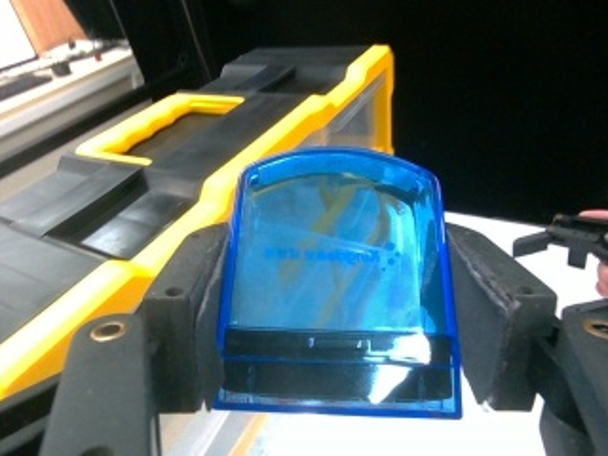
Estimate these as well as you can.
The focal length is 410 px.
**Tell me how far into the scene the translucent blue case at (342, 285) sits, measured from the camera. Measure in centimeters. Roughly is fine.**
8 cm from the camera.

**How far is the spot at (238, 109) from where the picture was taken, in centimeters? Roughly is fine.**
30 cm.

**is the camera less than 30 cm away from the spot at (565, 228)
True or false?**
false

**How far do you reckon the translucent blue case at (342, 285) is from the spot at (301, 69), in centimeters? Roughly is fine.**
Best guess: 33 cm.

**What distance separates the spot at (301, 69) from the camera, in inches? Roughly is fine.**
Roughly 15 in.

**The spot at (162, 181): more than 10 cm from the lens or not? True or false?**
true

